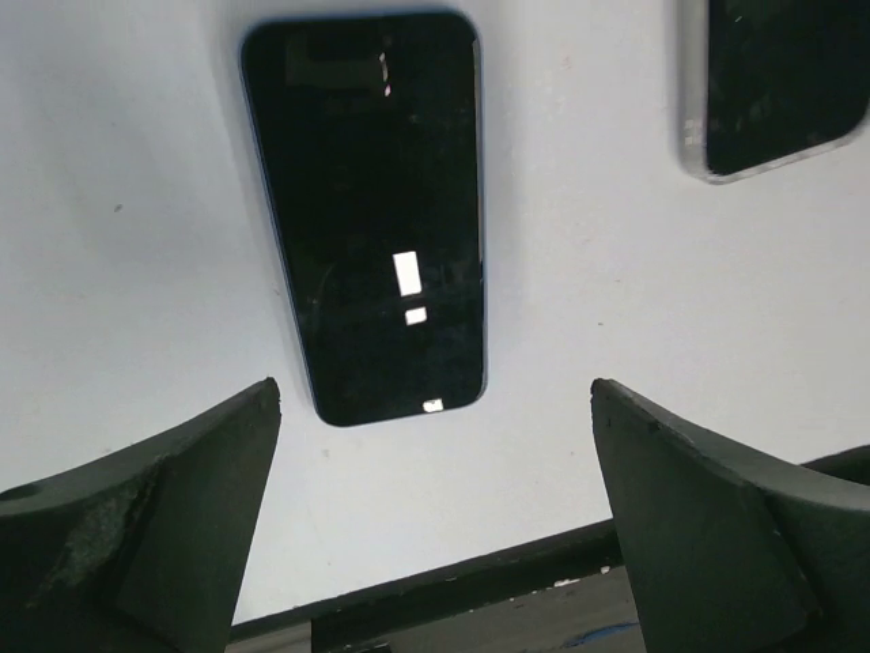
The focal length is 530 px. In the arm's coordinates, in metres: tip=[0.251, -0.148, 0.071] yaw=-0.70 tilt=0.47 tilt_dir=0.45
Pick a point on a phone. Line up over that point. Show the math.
Phone: at (363, 102)
Going straight down, the gripper lands at: (403, 311)
Gap right in the image: about -0.010 m
Gap up in the image: about 0.073 m
Image right, in the arm's axes = (cos(yaw), sin(yaw)) = (cos(-0.70), sin(-0.70)) = (0.765, -0.644)
Image up, in the arm's axes = (-sin(yaw), cos(yaw)) = (0.644, 0.765)
Move = gap right * image right + gap up * image up = -0.010 * (0.765, -0.644) + 0.073 * (0.644, 0.765) = (0.039, 0.062) m
Target = tip + move = (0.251, -0.148) + (0.039, 0.062) = (0.290, -0.086) m
Distance to move = sqrt(0.039^2 + 0.062^2) = 0.073 m
Lined up already (within 0.02 m)? 0.073 >= 0.02, so no
